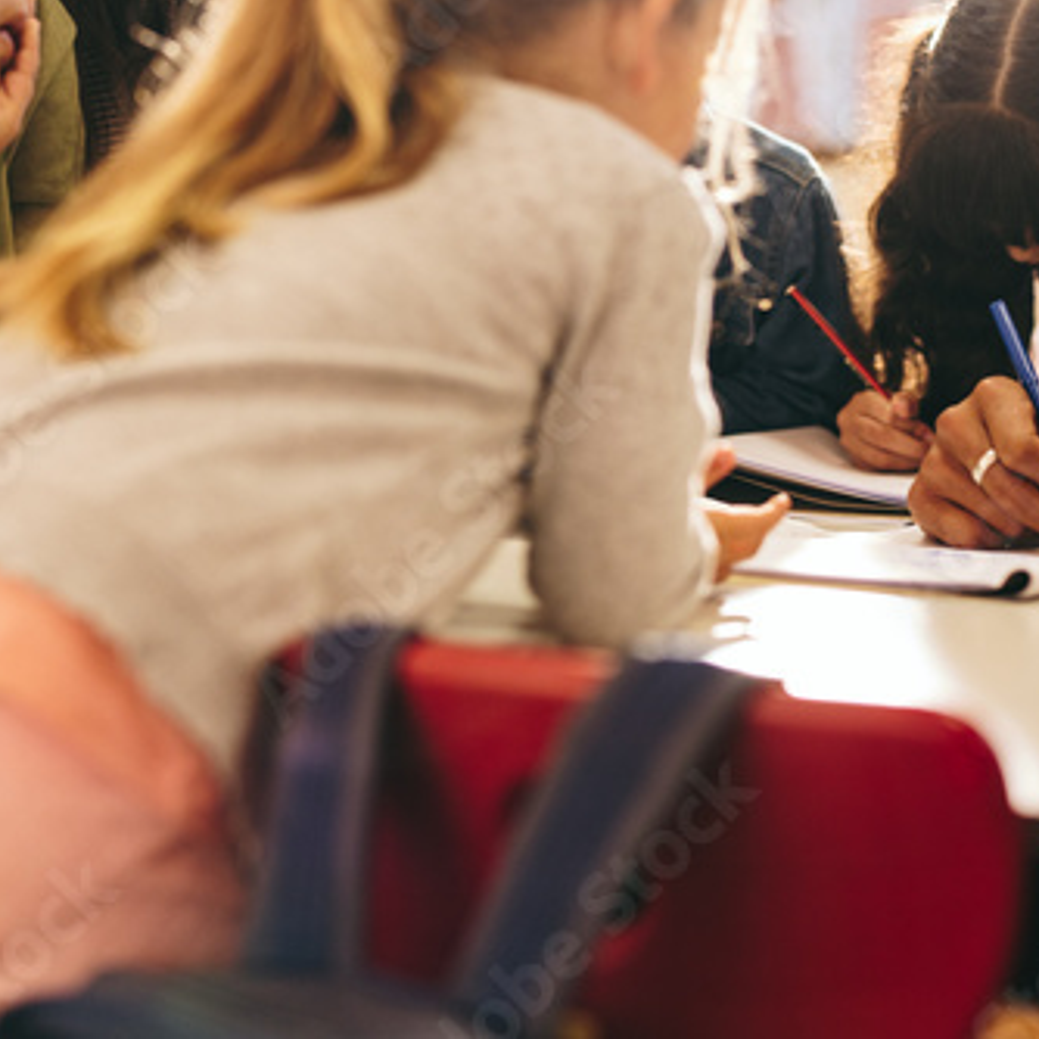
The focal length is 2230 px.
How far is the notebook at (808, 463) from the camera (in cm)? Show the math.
Edges: (726, 440), (909, 491)
Actual size ≈ 15.2 cm
Apparent size = √((909 − 726)² + (491 − 440)²) = 190 px
Distance from the camera = focal length × actual size / apparent size = 2230 × 15.2 / 190 = 178.4 cm
